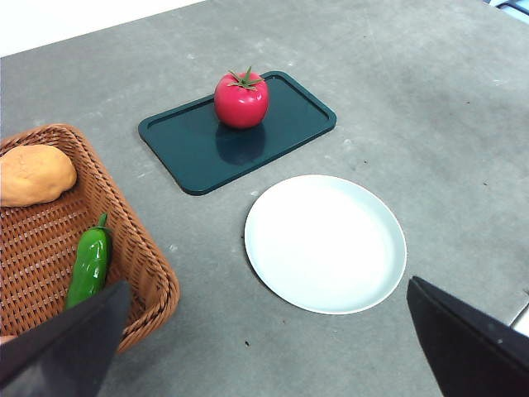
Which way should you move, and how far in each direction, so you point directly at the glossy red tomato? (in m)
left: 0.041 m, then up: 0.025 m
Gripper needs to go left or right to reach the brown wicker basket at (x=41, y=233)?
left
gripper to the white plate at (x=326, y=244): go left or go right?
right
How far should I advance the hand so its fingertips are level with the green pepper? (in m)
roughly 0.232 m
How far are the tips of the gripper jaws from the dark green tray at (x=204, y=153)? (in m)
roughly 0.421 m
If I wanted my jaws lined up with the green pepper, how far would I slide sideways? (in m)
left: 0.177 m
